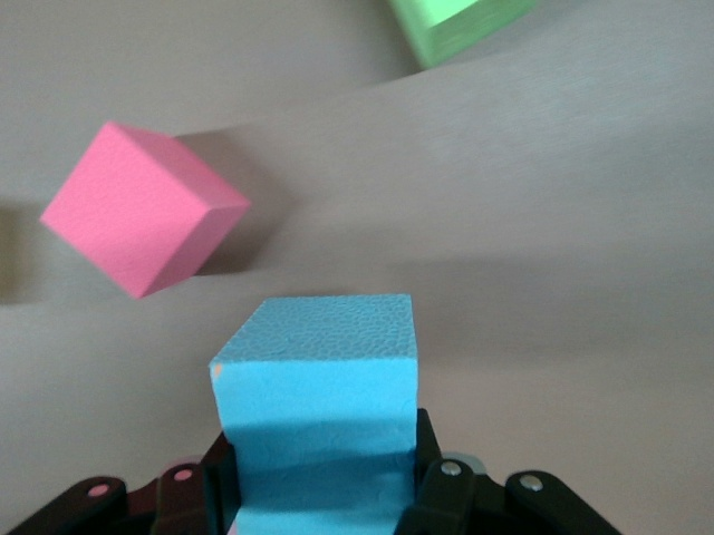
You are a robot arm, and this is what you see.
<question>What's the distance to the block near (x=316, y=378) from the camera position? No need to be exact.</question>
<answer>12 centimeters</answer>
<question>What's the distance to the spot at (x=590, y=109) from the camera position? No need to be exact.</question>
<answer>23 centimeters</answer>
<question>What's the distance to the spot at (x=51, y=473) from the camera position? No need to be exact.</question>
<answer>30 centimeters</answer>
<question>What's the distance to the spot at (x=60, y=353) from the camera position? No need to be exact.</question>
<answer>28 centimeters</answer>
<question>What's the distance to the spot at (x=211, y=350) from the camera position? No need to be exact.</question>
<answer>27 centimeters</answer>
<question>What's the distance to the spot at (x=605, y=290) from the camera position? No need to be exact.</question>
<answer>24 centimeters</answer>
